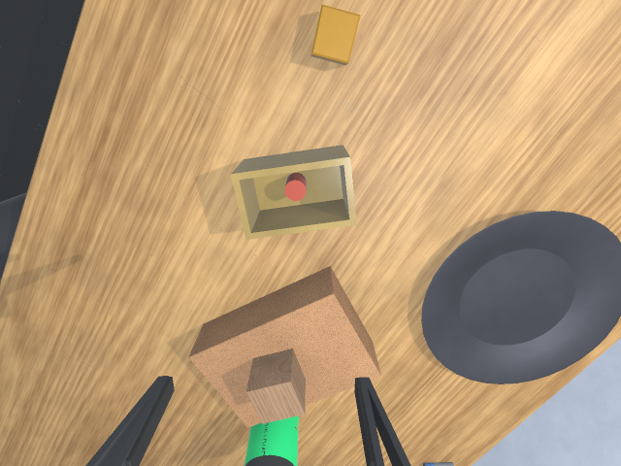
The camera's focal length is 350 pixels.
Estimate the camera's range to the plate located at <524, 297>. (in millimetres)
414 mm
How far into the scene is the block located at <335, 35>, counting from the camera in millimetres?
286 mm
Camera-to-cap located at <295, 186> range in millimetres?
329 mm
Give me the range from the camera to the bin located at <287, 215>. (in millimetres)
344 mm
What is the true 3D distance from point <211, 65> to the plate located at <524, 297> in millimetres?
427 mm
